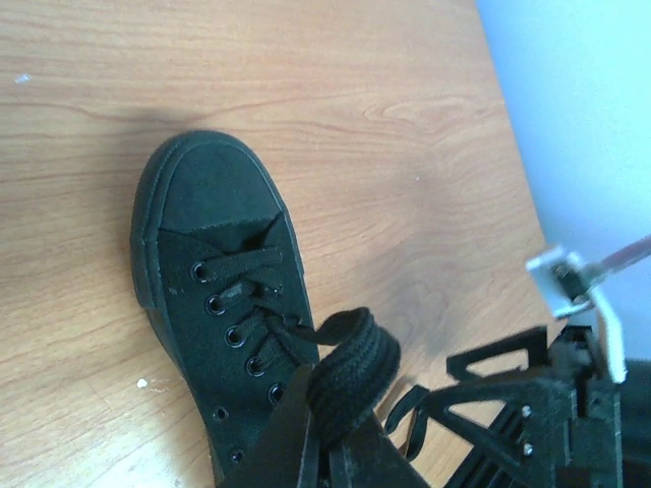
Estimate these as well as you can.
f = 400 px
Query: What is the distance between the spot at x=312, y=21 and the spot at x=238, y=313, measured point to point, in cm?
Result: 25.5 cm
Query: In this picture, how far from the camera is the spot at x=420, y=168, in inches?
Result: 15.2 in
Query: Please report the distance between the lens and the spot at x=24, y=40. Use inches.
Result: 7.3 in
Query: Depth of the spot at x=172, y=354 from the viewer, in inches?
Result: 7.3 in
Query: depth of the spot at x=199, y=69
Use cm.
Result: 24.3 cm
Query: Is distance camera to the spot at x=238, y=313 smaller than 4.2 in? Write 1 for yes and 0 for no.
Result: 0
